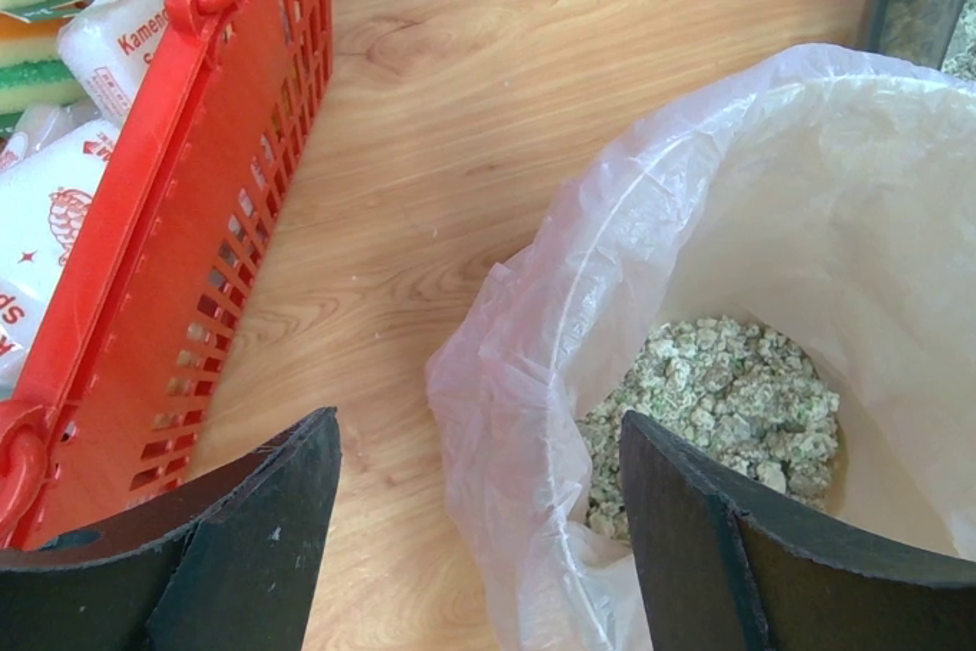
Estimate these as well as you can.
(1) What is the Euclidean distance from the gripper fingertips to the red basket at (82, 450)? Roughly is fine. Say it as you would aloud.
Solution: one hundred fifty-five millimetres
